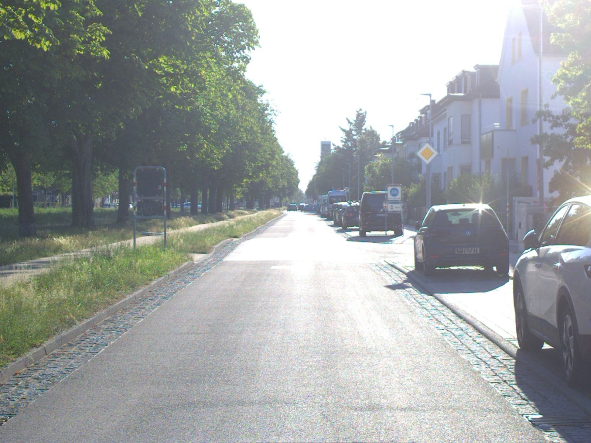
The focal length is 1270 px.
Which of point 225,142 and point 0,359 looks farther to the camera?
point 225,142

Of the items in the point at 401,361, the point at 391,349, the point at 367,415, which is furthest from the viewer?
the point at 391,349

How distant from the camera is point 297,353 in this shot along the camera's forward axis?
1308 centimetres

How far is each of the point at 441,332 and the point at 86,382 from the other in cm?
573

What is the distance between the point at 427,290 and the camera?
22.6 meters

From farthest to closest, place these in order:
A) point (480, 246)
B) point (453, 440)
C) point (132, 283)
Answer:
1. point (480, 246)
2. point (132, 283)
3. point (453, 440)

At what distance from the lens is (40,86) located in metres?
31.9

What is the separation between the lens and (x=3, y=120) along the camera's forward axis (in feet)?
115

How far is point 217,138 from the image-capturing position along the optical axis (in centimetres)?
6986

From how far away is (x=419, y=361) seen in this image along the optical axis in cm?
1265

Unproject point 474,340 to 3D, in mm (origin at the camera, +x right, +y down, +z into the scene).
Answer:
(2088, 1384, 14770)

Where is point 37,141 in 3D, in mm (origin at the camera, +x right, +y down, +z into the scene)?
(-7161, -2211, 35263)

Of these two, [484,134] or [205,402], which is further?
[484,134]

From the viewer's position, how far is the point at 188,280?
24866 millimetres

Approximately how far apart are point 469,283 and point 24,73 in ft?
45.1

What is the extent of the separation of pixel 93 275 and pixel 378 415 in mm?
13301

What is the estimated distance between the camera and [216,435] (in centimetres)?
863

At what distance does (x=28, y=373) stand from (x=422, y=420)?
438 cm

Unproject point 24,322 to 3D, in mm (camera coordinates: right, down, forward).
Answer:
(-2819, 1042, 13223)

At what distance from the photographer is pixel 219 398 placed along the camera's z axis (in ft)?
33.1

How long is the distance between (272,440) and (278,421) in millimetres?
687

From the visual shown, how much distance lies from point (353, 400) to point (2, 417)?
2.73 metres

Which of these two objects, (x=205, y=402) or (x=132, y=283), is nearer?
(x=205, y=402)
